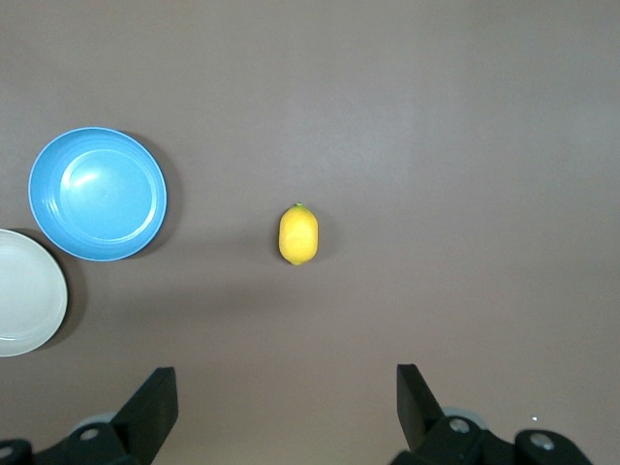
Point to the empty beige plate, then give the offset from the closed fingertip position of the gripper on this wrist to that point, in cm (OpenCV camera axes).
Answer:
[25, 290], offset (-43.2, 2.7, 40.9)

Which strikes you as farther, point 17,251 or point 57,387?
point 57,387

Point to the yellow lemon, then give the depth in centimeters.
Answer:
[297, 235], 54.0 centimeters

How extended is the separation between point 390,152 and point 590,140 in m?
0.334

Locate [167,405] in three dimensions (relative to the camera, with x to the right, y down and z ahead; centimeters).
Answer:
(-5.4, 6.4, 13.9)

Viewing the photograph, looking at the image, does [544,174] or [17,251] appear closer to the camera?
[17,251]

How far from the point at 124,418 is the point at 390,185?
1.755 feet

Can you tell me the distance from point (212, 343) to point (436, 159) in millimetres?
469

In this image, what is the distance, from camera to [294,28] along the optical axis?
561 mm

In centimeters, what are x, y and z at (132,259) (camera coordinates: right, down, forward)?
(-28.4, 3.9, 58.8)

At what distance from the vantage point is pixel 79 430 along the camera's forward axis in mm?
103

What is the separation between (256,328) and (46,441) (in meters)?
0.395

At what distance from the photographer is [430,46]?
57.5cm

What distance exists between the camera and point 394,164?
1.951 ft

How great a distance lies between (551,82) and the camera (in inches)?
23.37

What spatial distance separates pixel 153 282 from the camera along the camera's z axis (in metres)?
0.594

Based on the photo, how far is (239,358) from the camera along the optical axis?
2.028ft

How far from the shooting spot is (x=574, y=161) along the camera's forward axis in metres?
0.612

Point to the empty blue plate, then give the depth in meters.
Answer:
(98,195), 0.567 meters
